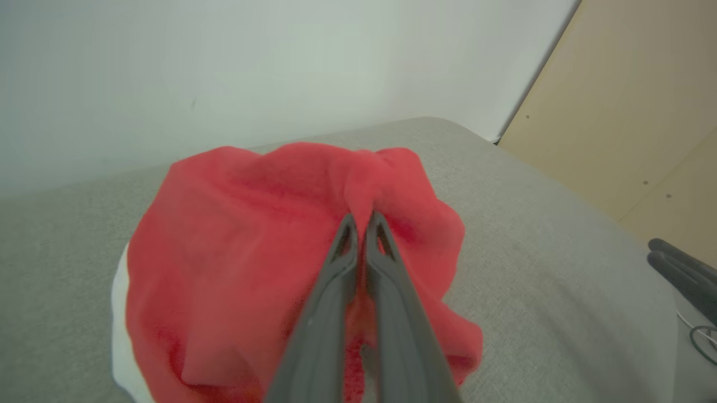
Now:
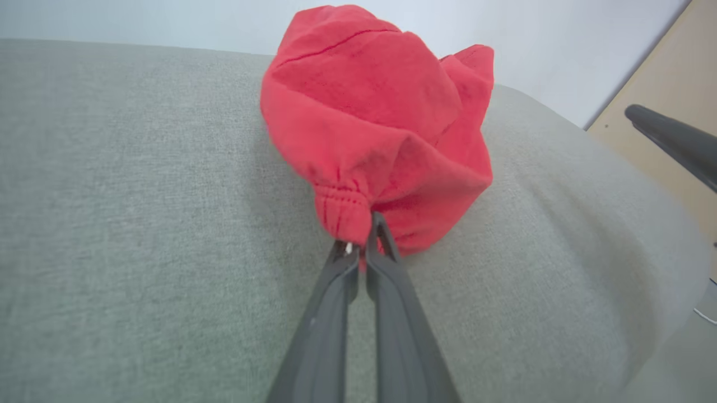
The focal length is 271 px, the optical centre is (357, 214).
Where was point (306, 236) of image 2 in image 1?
out of view
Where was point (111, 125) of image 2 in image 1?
out of view
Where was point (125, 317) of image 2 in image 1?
out of view
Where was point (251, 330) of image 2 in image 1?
out of view
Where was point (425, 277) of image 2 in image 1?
out of view
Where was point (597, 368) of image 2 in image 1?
out of view
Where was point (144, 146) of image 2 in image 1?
out of view
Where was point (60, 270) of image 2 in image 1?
out of view
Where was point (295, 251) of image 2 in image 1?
out of view
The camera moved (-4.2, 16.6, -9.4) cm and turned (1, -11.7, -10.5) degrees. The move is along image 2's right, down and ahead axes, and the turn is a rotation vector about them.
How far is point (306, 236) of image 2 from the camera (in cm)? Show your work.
In image 1: out of view, so can't triangulate
Depth ≈ 16.2 cm
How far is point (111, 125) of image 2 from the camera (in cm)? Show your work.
In image 1: out of view, so can't triangulate
Depth ≈ 17.6 cm
